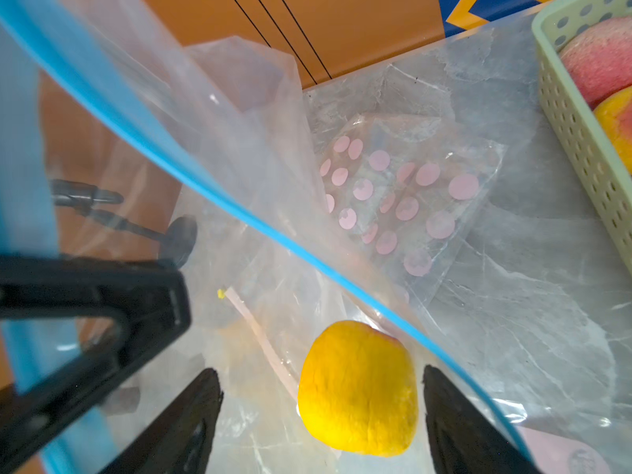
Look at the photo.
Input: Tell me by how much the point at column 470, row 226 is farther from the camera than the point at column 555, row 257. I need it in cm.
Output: 4.6 cm.
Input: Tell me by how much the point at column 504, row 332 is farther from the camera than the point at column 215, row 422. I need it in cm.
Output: 13.5 cm.
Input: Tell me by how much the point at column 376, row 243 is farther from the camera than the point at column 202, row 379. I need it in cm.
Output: 22.7 cm.
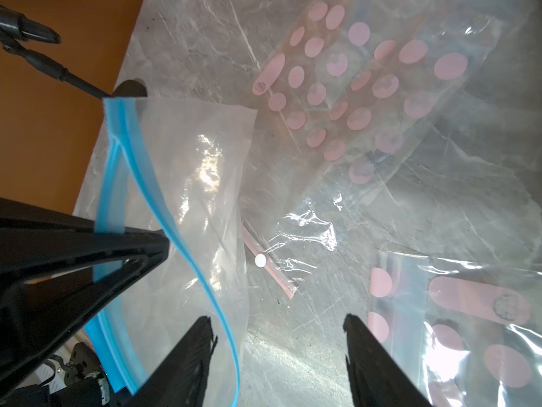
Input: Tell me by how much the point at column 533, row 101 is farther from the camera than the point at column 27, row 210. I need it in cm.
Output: 10.9 cm.
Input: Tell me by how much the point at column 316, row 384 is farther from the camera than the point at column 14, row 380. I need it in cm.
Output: 15.8 cm.
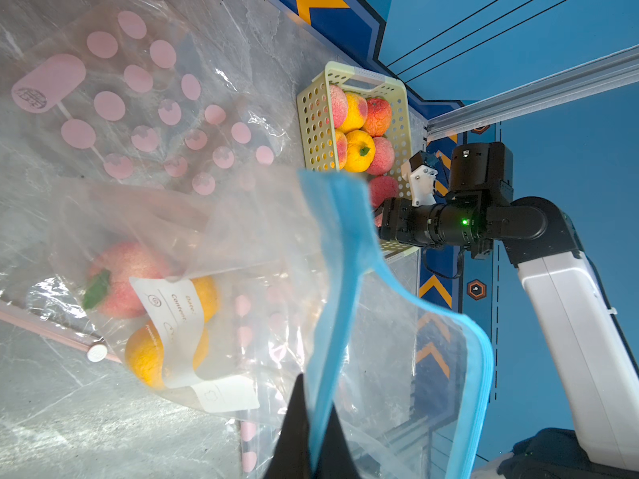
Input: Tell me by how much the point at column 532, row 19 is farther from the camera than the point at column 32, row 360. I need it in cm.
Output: 20.7 cm.
